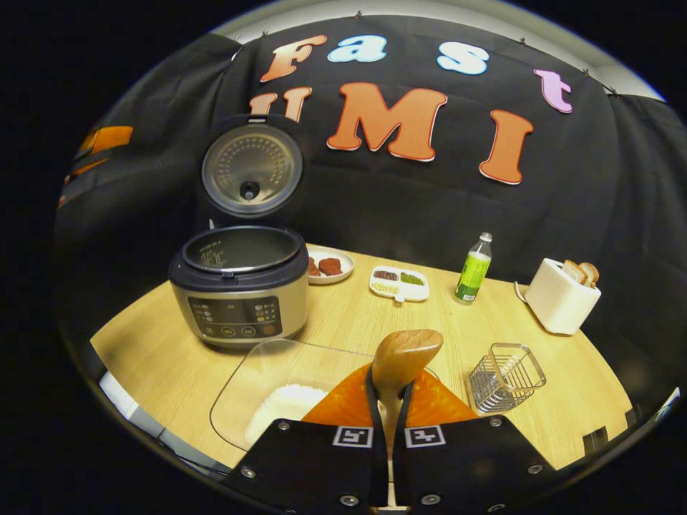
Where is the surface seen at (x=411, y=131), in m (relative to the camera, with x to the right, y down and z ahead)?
(0.192, -0.453, 0.598)

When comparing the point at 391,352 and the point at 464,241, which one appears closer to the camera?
the point at 391,352

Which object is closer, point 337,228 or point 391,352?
point 391,352

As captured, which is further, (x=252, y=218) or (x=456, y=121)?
(x=456, y=121)

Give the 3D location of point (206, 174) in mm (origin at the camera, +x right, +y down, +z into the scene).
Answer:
(-269, -174, 351)

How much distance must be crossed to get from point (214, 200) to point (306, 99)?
573 mm

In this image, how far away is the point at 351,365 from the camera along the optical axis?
0.250 meters

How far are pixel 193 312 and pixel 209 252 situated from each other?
0.150 m

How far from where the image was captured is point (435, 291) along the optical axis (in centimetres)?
58.9

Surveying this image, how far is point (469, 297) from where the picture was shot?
515 mm

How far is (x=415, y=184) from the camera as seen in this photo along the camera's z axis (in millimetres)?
675

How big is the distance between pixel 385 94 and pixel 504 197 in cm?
56.3

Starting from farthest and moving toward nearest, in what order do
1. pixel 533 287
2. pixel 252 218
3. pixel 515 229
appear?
pixel 515 229, pixel 533 287, pixel 252 218

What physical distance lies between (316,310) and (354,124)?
0.646m

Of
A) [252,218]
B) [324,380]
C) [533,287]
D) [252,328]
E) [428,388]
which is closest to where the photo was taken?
[428,388]

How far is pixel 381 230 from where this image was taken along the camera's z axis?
0.776 m

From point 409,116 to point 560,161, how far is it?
0.574 m

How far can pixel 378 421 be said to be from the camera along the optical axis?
72 mm

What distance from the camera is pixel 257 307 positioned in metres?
0.289

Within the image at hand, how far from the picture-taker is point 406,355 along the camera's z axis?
3.69 inches

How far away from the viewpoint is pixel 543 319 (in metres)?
0.394

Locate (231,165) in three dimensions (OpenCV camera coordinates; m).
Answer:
(-0.219, -0.192, 0.361)

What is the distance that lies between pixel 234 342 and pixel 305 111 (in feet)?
2.647
